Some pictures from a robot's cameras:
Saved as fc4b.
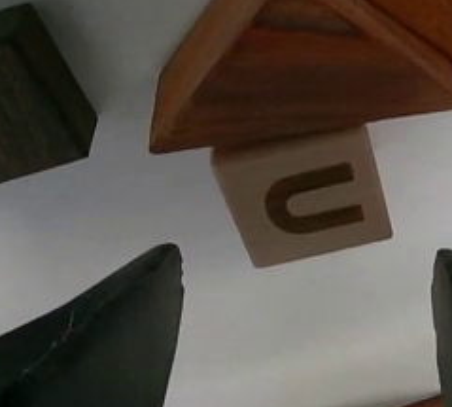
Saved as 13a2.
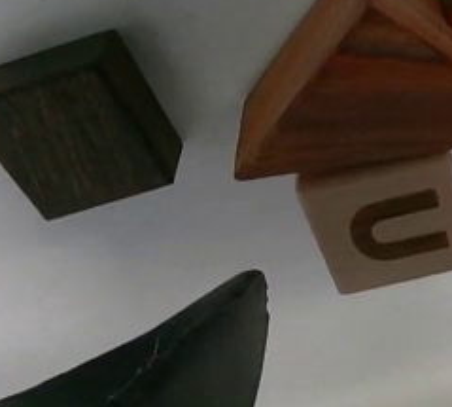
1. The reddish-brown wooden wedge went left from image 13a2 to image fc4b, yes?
Yes.
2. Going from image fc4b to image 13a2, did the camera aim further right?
No.
